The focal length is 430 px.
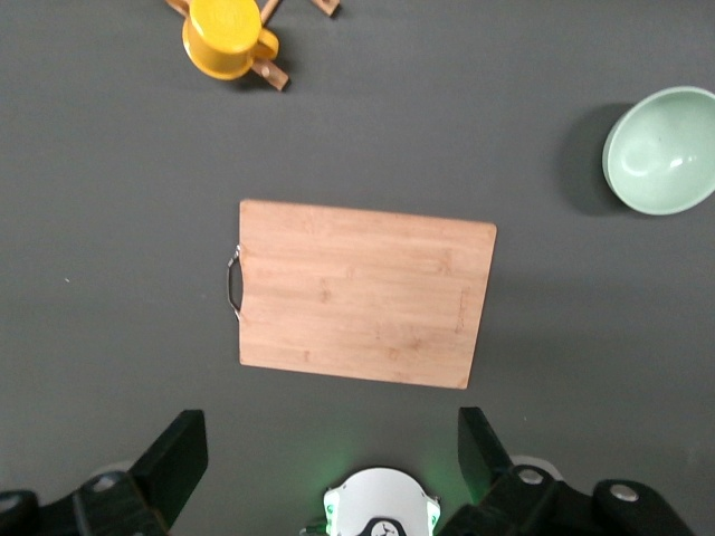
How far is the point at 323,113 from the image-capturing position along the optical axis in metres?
0.532

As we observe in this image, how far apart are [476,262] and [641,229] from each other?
21.5 cm

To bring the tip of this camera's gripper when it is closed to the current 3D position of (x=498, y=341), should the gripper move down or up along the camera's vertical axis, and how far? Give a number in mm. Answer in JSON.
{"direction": "down", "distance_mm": 34}

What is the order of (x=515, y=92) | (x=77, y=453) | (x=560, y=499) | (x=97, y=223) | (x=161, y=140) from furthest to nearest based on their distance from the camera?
1. (x=77, y=453)
2. (x=97, y=223)
3. (x=161, y=140)
4. (x=515, y=92)
5. (x=560, y=499)

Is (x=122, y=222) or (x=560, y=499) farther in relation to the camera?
(x=122, y=222)

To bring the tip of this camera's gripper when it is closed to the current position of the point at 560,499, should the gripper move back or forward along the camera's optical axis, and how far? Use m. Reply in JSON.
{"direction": "back", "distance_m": 0.064}

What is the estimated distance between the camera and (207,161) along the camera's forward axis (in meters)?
0.557

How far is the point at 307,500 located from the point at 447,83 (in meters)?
0.662

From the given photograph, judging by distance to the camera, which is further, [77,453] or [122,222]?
[77,453]

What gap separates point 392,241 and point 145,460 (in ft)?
1.527

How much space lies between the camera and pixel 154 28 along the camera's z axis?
1.687 ft

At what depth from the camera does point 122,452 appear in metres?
0.703

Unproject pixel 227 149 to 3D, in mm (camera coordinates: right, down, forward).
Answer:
(-171, -158, 552)

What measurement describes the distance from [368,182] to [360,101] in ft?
0.323

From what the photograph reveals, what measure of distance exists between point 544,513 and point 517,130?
51.1 cm

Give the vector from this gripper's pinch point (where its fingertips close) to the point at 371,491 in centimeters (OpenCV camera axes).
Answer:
(2.6, 27.0, 48.9)

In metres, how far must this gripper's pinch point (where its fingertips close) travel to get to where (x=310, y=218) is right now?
0.421

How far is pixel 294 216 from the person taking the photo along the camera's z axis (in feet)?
1.838

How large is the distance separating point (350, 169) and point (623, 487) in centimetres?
49.3

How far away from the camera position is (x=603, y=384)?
61.7 cm

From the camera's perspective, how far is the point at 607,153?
1.591 ft

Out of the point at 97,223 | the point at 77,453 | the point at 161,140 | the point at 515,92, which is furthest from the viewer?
the point at 77,453

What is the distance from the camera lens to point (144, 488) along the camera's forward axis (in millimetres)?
112

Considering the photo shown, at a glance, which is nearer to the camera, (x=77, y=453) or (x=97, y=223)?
(x=97, y=223)

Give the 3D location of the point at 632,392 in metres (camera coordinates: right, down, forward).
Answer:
(0.392, 0.173, 0.619)

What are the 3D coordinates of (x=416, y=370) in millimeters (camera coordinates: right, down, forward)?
(79, 139, 617)

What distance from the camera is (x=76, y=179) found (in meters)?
0.573
